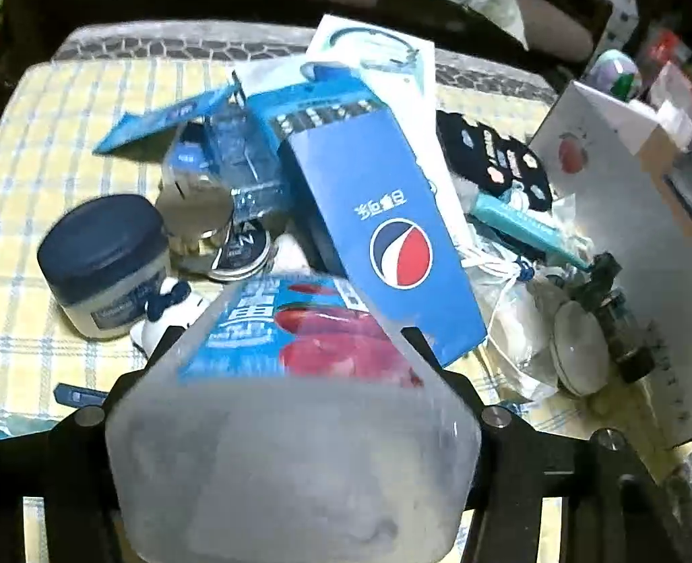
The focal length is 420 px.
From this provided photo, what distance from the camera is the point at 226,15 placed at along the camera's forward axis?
792 millimetres

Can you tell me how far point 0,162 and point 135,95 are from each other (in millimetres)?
144

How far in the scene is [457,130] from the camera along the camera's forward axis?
392 mm

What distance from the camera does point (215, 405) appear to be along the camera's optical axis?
66 millimetres

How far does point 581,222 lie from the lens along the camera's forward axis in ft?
1.342

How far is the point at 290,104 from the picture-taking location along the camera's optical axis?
28.3 centimetres

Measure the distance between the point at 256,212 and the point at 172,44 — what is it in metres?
0.299

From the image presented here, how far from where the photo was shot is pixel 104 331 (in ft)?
0.657

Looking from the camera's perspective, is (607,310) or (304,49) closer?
(607,310)

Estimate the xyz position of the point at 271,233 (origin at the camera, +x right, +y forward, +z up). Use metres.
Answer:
(-0.050, 0.274, 0.032)

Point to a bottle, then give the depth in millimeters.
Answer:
(296, 442), 62 millimeters

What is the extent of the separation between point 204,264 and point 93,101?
0.223m

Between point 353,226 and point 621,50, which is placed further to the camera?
point 621,50

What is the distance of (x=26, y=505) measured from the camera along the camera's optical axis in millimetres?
147

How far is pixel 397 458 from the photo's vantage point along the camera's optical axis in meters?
0.065

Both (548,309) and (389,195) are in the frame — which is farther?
(548,309)

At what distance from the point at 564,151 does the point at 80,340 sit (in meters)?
0.498

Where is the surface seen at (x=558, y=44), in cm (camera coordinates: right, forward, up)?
(75.7, 111.8, 76.5)
